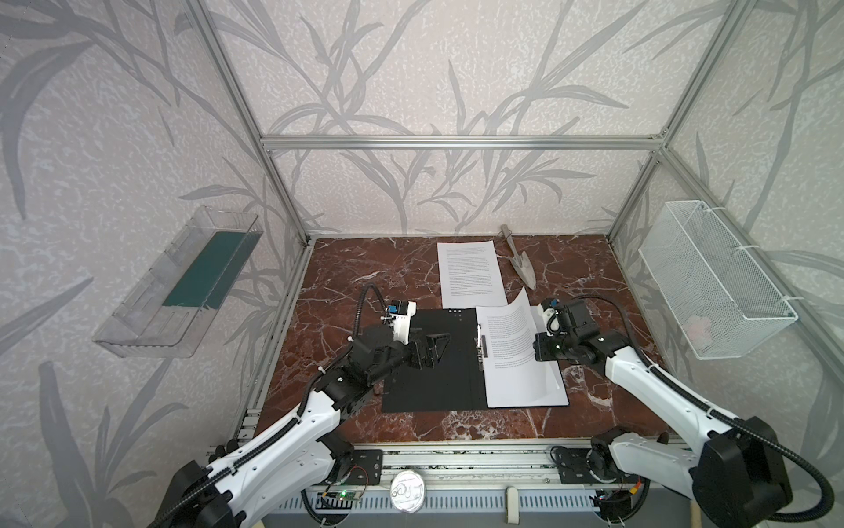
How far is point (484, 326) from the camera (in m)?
0.982
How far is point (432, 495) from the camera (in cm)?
72.3
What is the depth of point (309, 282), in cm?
110.7
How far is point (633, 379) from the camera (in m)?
0.536
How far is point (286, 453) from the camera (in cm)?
48.2
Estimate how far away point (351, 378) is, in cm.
59.5
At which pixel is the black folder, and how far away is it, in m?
(456, 380), 0.883 m
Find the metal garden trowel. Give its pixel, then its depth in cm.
(519, 260), 116.1 cm
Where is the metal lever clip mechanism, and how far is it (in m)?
(481, 350), 0.928 m
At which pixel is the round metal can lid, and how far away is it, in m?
(407, 490), 0.681 m
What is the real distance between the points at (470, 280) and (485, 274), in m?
0.065
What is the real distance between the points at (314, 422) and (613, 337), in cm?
54.4
